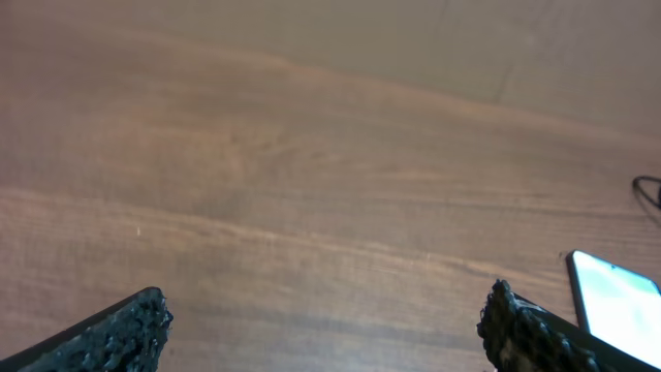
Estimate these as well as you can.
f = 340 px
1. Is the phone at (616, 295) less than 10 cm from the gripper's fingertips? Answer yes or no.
no
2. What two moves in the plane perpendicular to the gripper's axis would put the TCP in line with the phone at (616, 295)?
right: 24.2 cm; down: 13.4 cm
